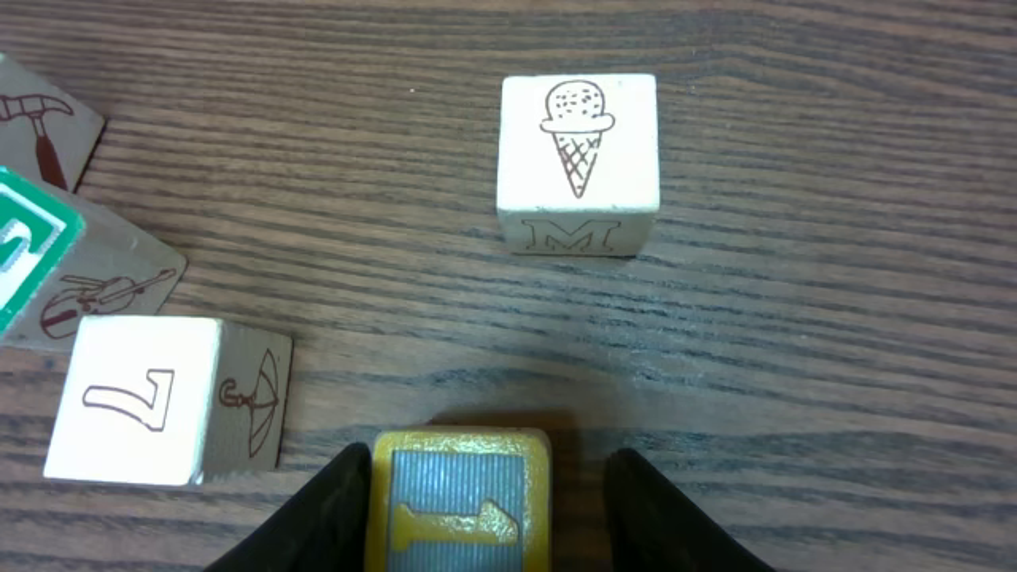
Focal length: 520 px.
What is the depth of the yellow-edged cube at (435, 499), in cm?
8.4
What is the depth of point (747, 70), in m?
0.131
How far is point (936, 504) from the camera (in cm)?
10.3
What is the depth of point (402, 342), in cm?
12.3
